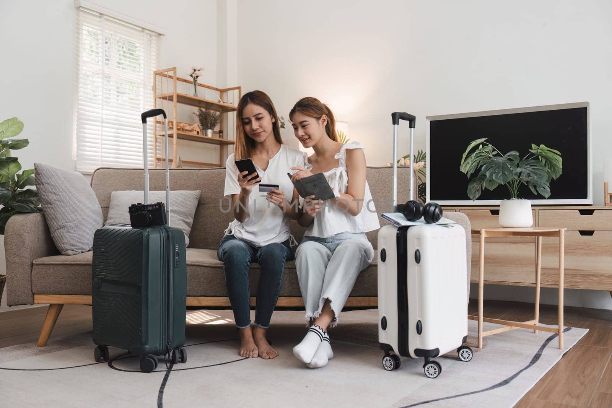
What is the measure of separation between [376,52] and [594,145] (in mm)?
1786

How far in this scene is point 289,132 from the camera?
4.72 meters

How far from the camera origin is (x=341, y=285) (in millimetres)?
1883

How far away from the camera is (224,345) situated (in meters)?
2.14

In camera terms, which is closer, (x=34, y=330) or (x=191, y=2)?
(x=34, y=330)

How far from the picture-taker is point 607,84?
10.5ft

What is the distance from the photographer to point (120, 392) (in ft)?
5.07

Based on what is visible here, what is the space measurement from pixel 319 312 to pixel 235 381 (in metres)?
0.40

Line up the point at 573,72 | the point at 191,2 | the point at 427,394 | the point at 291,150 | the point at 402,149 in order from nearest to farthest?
the point at 427,394 → the point at 291,150 → the point at 573,72 → the point at 402,149 → the point at 191,2

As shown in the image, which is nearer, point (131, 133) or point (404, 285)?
point (404, 285)

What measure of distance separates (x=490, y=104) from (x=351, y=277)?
89.0 inches

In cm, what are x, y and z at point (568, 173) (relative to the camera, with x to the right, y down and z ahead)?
(161, -19, 309)

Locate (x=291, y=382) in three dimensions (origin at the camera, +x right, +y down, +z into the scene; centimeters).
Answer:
(-5, 58, 162)

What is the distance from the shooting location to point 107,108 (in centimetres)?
394

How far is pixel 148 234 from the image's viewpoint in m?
1.71

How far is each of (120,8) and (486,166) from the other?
10.6 ft

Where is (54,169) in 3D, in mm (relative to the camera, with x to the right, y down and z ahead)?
(-1139, -154, 2273)

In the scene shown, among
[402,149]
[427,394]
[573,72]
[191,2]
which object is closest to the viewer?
[427,394]

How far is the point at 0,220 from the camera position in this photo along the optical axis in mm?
2588

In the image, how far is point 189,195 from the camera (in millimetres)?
2594

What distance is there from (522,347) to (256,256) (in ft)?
3.91

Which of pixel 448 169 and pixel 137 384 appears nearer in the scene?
pixel 137 384

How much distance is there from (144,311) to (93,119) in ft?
8.49
